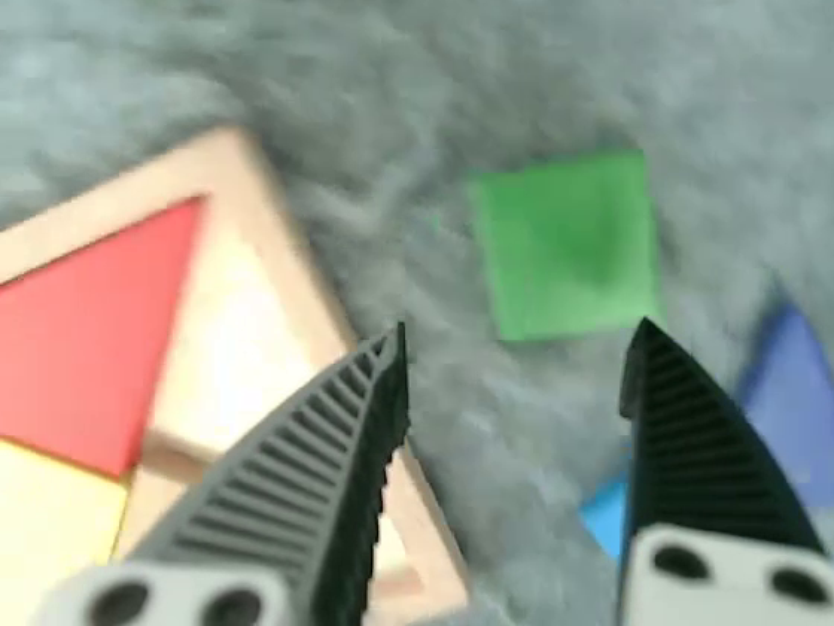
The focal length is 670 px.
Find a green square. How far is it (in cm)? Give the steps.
Location: (568, 227)
Endpoints: (555, 163), (581, 333)
Size in pixels = sqrt((581 - 555)^2 + (333 - 163)^2) = 172 px
Actual size ≈ 3.7 cm
Distance from the camera = focal length * actual size / size in pixels = 670 * 3.7 / 172 = 14.4 cm
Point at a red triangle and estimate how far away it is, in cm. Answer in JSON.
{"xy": [87, 319], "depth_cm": 14.6}
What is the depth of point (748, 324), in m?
0.150
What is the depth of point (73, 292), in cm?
14.4
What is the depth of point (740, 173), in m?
0.141
